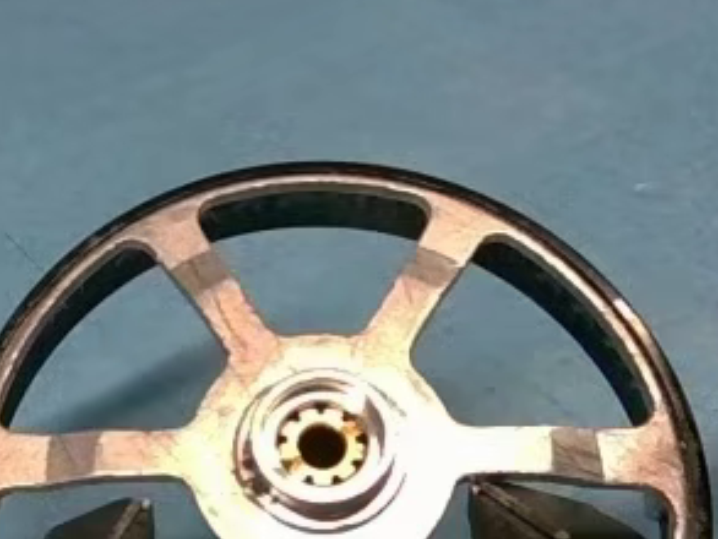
Not the pixel distance, the real one: how far is the spot at pixel (569, 177) from the spot at pixel (449, 89)? A rough figure will do. Around 39 mm, point to point.
Which one's nearer, the spot at pixel (121, 145) or the spot at pixel (243, 13)? The spot at pixel (121, 145) is nearer the lens.
How much further from the camera does the spot at pixel (449, 89) appear to be than the spot at pixel (528, 532)? A rough figure will do. It's 131 mm deeper.
Report the depth difference of the spot at pixel (111, 67) with respect to the spot at pixel (13, 474). A rough figure will do. That's about 117 mm.
I want to know how far the spot at pixel (111, 67) is from the spot at pixel (121, 145). A rough figure will do. It comes to 34 mm.
What's the distance to the spot at pixel (569, 177) from the camera position? A rough figure will do. About 199 mm.
Estimate, in the real 3D scene, the distance from the spot at pixel (13, 474) to the spot at pixel (528, 532). A rough figure will do. Approximately 58 mm.
